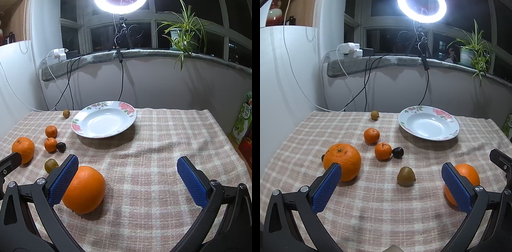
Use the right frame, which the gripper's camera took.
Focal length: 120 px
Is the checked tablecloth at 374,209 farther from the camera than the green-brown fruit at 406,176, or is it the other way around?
green-brown fruit
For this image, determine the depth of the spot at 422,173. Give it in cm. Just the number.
22
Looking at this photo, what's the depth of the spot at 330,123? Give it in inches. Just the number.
15
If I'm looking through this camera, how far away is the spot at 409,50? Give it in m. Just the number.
0.50
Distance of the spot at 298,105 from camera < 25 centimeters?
No.
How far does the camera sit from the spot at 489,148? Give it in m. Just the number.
0.25
